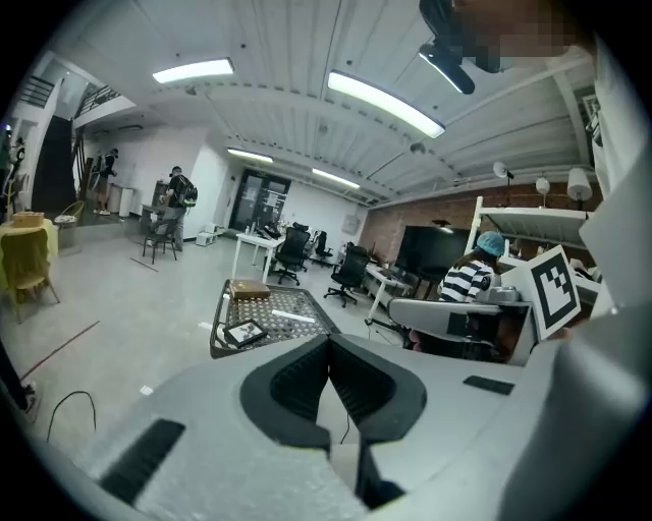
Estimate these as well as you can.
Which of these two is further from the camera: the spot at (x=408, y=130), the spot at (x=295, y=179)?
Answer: The spot at (x=295, y=179)
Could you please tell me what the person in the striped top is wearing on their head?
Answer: A blue knitted hat
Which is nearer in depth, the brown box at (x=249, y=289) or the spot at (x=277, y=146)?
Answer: The brown box at (x=249, y=289)
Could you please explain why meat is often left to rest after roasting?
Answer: Resting lets the juices settle back through the meat, so less is lost when it is carved.
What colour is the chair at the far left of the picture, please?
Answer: The chair at the far left is yellow.
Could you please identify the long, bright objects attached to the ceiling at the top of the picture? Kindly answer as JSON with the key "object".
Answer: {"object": "ceiling lights"}
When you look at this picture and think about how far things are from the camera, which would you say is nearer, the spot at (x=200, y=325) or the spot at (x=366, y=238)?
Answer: The spot at (x=200, y=325)
